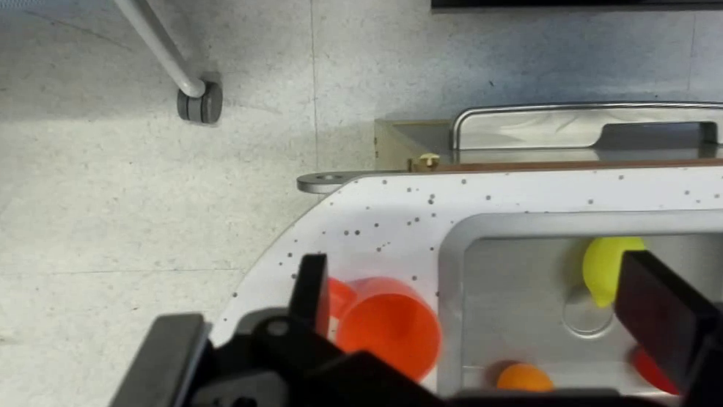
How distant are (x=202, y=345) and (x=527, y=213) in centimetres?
24.5

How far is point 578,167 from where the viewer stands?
12.35 inches

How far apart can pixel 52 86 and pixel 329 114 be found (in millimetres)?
428

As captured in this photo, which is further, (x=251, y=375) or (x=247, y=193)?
(x=247, y=193)

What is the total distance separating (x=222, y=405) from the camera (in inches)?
4.40

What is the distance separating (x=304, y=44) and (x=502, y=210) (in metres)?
0.609

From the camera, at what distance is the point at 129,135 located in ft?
2.855

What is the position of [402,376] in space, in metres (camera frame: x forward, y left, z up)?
(0.090, -0.007, -0.029)

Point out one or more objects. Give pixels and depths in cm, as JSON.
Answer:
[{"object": "cup", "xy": [389, 325], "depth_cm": 28.0}]

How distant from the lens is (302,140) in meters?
0.867

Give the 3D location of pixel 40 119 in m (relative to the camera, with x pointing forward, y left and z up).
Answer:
(0.867, 0.500, 0.130)

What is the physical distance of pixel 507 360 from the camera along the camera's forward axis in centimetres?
39.9

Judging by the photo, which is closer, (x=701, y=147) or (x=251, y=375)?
(x=251, y=375)

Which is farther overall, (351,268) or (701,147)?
(701,147)

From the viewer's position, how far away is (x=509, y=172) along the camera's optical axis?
1.018 feet

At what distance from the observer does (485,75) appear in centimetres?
84.8

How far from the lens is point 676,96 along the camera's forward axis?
855 mm

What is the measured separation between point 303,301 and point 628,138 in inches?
15.14
